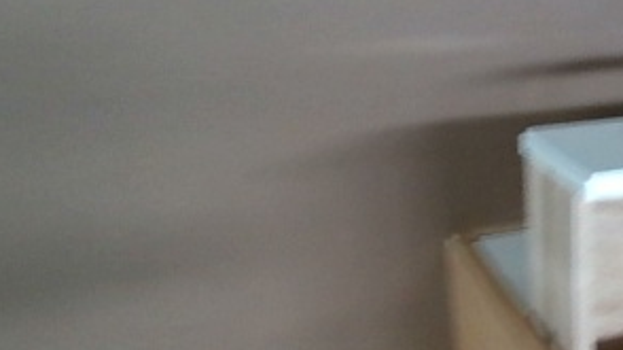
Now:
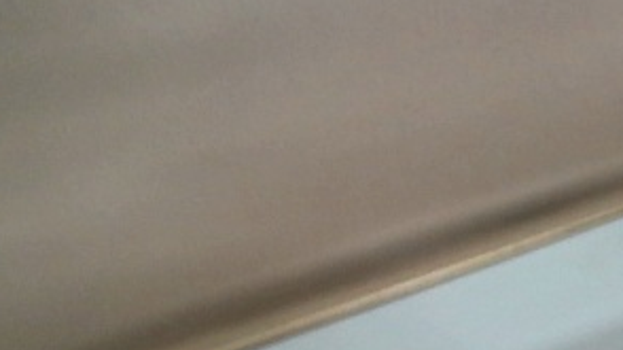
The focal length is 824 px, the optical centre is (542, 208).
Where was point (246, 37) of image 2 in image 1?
[564, 73]
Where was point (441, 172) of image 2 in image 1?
out of view
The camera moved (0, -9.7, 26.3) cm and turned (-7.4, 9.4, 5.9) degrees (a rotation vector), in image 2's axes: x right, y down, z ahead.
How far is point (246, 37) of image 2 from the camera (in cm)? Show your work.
In image 1: (564, 73)
Lens distortion: small
With the camera's turn undone = (564, 73) rotated by (7.4, -9.4, -5.9) degrees = (406, -36)
Parallax in x = 406 − 246 = 160 px
Pixels from centre = 406 − 542 = -136 px
Depth = (focal length × move right − pixels from centre × move ahead) ÷ parallax = (824 × 0 − (-136) × 26.3) ÷ 160 = (0 − (-3576.8)) ÷ 160 = 3576.8 ÷ 160 = 22.4 cm
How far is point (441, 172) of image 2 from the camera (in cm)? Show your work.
In image 1: out of view, so can't triangulate
Depth by eye ≈ 27.6 cm
